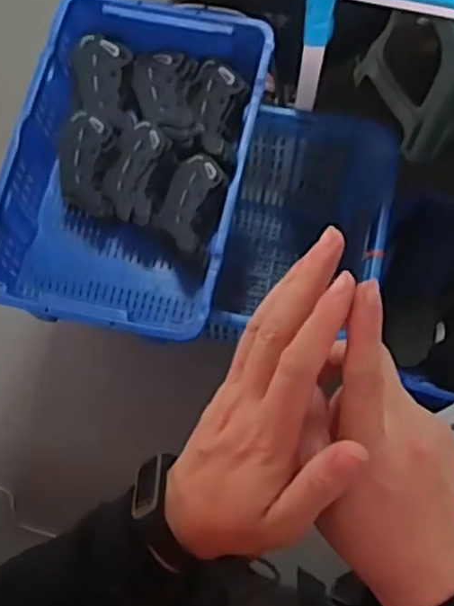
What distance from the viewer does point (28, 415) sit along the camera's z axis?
177.6 cm

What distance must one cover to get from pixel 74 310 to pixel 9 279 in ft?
0.747

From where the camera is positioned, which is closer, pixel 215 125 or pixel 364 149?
pixel 215 125

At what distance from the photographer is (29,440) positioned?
1777 millimetres

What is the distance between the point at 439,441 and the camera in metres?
0.350

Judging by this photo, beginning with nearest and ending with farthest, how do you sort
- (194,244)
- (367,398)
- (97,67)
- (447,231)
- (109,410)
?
(367,398) < (194,244) < (97,67) < (447,231) < (109,410)

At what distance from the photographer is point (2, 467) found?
1713mm

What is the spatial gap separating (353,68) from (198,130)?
2.762ft

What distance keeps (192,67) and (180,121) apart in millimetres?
126

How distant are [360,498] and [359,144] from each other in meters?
1.333

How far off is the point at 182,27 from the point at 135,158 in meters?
0.288

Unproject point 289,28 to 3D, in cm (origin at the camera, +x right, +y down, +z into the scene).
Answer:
(15.4, -67.4, 167.3)

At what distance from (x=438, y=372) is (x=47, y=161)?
3.315 feet

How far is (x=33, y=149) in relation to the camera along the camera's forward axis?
133.8cm

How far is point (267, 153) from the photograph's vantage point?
168.3cm

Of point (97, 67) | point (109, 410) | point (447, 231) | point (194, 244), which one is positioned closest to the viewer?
point (194, 244)

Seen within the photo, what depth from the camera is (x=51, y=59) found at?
135.3cm

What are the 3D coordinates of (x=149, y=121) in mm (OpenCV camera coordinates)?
(-159, -370, 1375)

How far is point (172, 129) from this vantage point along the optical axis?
4.511 ft

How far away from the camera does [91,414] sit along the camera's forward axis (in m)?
1.932

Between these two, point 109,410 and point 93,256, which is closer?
point 93,256

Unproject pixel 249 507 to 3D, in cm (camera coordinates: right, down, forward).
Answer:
(1.2, 10.5, 33.8)

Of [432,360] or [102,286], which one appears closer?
[102,286]
